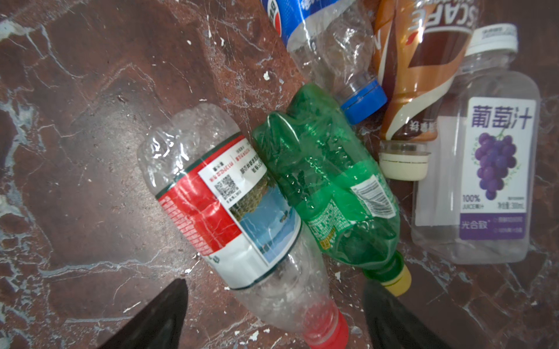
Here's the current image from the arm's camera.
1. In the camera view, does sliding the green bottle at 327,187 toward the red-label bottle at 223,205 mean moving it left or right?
left
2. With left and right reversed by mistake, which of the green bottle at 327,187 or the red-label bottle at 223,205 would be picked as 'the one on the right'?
the red-label bottle
